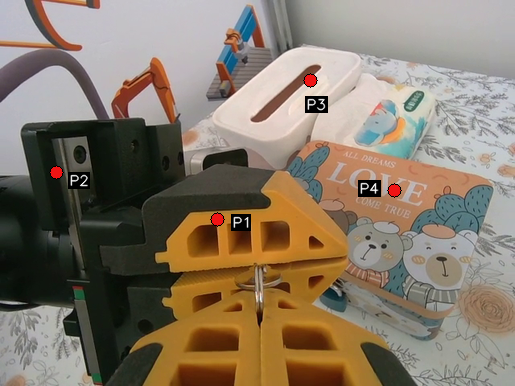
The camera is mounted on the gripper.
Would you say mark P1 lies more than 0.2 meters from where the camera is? no
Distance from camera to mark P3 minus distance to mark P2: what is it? 0.31 meters
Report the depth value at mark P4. 0.28 meters
